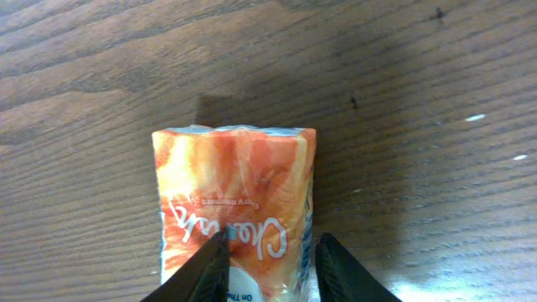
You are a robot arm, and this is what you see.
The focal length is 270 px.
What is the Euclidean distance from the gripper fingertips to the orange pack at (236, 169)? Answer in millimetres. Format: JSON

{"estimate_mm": 31}

